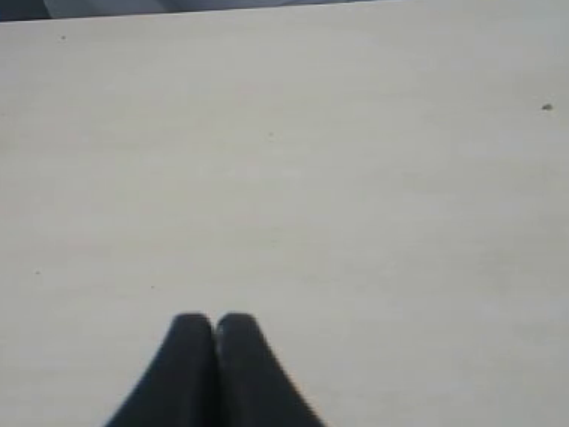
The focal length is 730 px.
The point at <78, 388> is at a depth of 0.320 m.
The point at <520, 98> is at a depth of 0.508 m.
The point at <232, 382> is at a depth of 0.094 m.
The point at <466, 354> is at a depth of 0.335 m.
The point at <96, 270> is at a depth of 0.379 m.
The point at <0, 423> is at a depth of 0.306 m.
